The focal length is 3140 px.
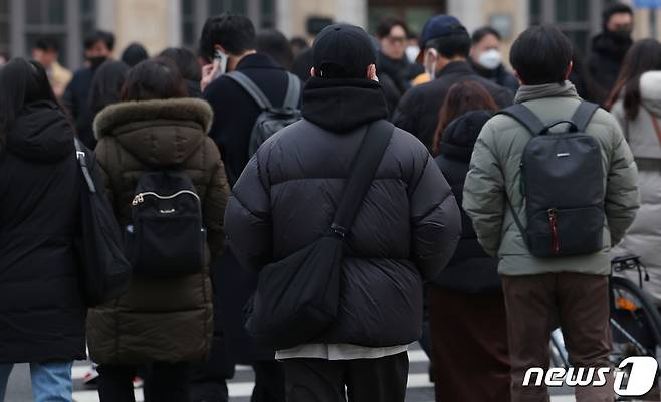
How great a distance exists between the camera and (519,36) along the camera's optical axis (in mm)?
13602

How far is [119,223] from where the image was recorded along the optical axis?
14.9m

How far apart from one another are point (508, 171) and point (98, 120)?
7.82 ft

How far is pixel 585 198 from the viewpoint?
42.7 ft

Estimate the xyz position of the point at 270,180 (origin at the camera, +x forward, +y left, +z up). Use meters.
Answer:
(11.10, 0.21, 0.07)

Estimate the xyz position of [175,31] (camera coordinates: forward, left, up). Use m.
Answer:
(47.28, 2.34, 2.55)

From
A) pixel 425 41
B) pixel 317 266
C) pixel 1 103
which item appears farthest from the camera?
pixel 425 41

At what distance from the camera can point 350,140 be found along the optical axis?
434 inches

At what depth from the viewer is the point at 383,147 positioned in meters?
10.9

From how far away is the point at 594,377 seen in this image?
13250 millimetres

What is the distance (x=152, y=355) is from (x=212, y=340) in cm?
136

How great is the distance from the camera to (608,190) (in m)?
13.4

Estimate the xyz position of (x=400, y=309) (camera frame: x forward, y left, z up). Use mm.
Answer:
(10945, -243, -376)

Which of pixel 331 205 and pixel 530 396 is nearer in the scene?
pixel 331 205

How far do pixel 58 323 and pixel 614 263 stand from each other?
3.75 meters

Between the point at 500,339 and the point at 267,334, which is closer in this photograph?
the point at 267,334

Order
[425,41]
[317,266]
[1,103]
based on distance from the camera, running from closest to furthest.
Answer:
1. [317,266]
2. [1,103]
3. [425,41]

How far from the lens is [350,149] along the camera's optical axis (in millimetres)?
10977

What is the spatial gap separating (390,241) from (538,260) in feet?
7.66

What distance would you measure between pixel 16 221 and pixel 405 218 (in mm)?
2646

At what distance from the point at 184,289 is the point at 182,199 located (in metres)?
0.47

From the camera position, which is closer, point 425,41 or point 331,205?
point 331,205

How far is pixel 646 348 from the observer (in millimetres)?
15945
